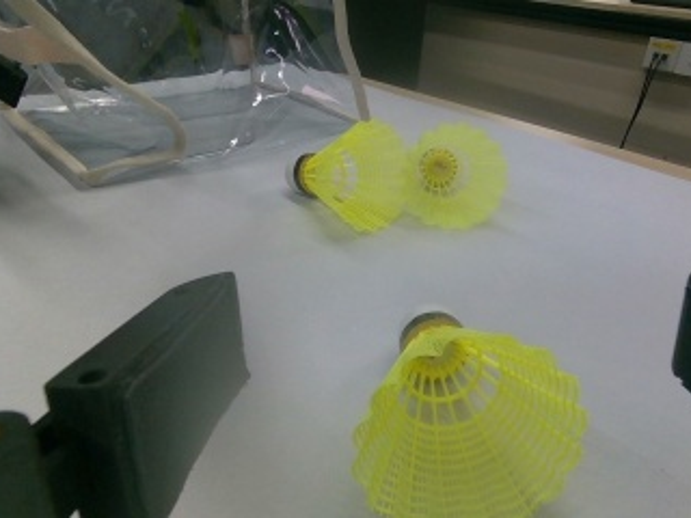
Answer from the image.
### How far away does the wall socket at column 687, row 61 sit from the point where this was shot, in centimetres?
roughly 120.9cm

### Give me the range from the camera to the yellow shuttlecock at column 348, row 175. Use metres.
roughly 0.289m

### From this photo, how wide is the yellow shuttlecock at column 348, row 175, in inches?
roughly 2.2in

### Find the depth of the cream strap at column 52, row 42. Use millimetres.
roughly 237mm

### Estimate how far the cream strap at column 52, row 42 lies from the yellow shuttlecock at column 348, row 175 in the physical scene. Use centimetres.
roughly 16.4cm

